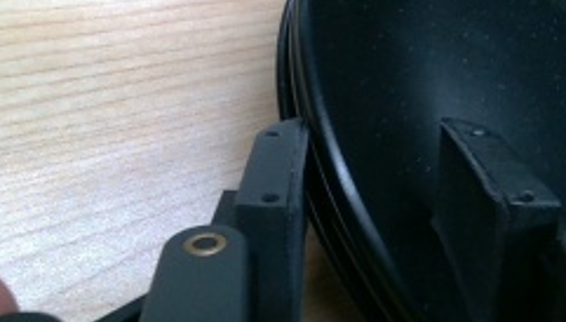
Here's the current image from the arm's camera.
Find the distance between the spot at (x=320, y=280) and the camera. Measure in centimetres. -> 13.0 centimetres.
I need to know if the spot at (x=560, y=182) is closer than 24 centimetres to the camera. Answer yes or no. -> Yes.
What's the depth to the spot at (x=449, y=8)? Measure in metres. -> 0.163 metres.
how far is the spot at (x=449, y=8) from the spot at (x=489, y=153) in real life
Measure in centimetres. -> 9.7 centimetres.
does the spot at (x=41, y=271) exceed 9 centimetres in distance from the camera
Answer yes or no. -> Yes.
